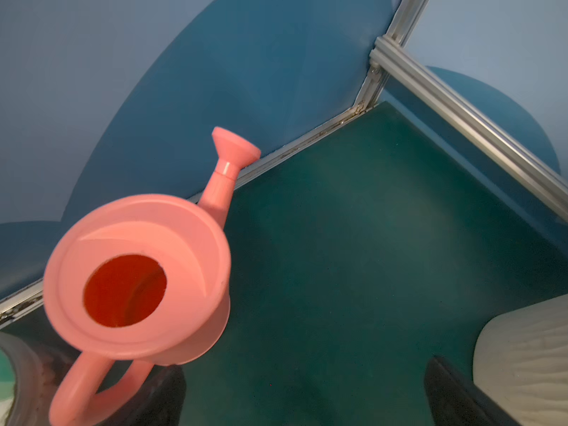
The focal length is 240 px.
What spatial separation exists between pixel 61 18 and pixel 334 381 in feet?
1.091

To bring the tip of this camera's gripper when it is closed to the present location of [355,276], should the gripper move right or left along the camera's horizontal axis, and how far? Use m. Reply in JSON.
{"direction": "right", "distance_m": 0.085}

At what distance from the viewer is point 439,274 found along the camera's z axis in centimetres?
31.9

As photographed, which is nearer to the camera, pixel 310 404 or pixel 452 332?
pixel 310 404

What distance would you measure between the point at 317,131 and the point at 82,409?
0.419 meters

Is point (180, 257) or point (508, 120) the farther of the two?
point (508, 120)

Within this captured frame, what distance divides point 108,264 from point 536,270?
57.6 centimetres

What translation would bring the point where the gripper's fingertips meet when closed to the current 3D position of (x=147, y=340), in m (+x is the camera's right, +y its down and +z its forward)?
(-0.076, 0.003, 0.034)

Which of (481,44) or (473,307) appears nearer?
(473,307)

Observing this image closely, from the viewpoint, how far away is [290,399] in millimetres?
215

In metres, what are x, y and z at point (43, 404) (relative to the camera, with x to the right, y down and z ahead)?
(-0.134, 0.099, 0.133)

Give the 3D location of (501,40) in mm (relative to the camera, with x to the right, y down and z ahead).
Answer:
(314, -231, 344)

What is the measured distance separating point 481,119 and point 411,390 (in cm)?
39.3

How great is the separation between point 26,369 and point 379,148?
0.467 m

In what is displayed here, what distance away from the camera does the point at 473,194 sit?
42.2 cm

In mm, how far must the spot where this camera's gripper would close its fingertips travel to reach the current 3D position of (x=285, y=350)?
164

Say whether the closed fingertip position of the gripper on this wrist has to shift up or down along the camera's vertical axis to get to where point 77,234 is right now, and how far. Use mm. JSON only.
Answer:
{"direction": "up", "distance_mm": 47}

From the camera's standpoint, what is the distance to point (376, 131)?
1.470 feet

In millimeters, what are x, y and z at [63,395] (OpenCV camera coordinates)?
(-107, 83, 116)

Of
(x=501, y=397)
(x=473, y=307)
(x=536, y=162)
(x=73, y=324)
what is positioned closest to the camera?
(x=73, y=324)

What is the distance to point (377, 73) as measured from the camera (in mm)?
450

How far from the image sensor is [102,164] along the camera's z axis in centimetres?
22.7

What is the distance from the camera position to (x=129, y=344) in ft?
0.396

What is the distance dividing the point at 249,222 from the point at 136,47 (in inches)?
6.96

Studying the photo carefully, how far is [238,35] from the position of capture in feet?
0.783

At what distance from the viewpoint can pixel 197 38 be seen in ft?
0.708

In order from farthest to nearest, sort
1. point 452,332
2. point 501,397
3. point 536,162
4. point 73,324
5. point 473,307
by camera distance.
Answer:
1. point 536,162
2. point 473,307
3. point 452,332
4. point 501,397
5. point 73,324
